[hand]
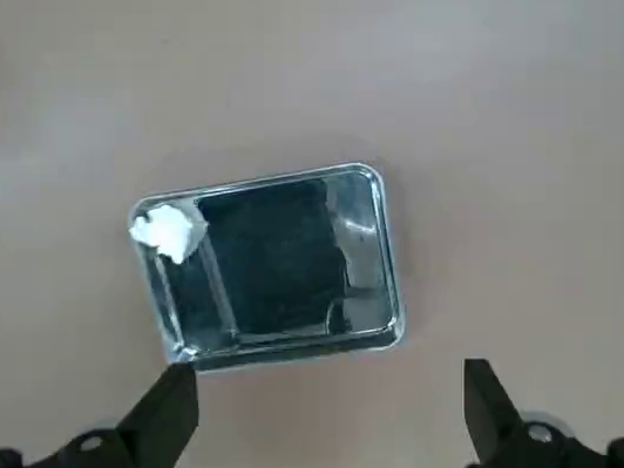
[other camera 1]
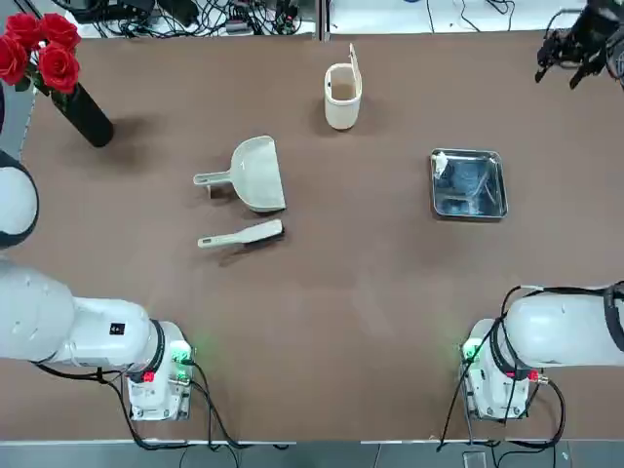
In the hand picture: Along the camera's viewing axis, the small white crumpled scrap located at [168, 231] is 476 millimeters out.
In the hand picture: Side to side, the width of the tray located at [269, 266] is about 264 millimeters.
